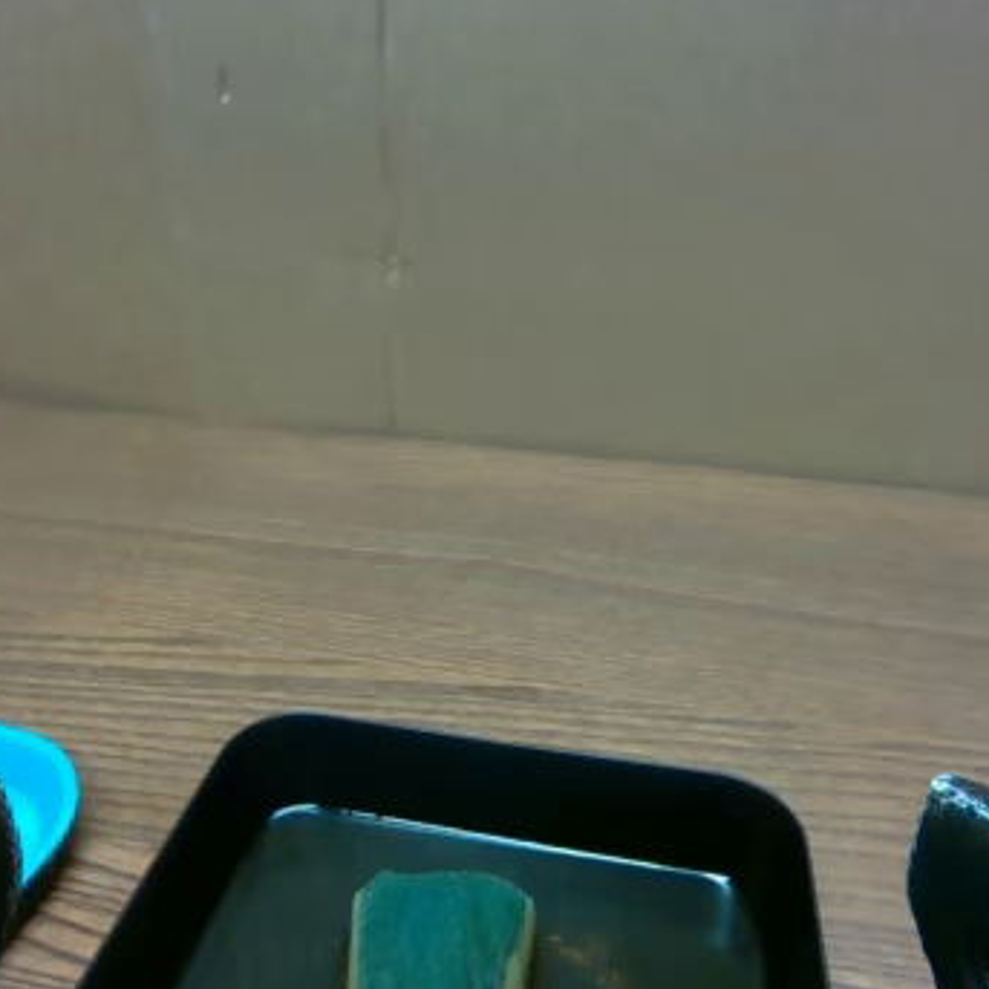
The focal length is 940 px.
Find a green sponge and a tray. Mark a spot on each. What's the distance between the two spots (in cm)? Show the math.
Green sponge: at (445, 927), depth: about 26.4 cm
Tray: at (655, 854), depth: about 31.6 cm
Gap in the image plane: about 7.1 cm
Depth gap = 31.6 - 26.4 = 5.2 cm
Total distance = sqrt(gap in the image plane^2 + depth gap^2) = sqrt(7.1^2 + 5.2^2) = 8.8 cm
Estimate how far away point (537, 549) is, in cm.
52.6
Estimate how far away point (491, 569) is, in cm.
50.6
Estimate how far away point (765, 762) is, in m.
0.373
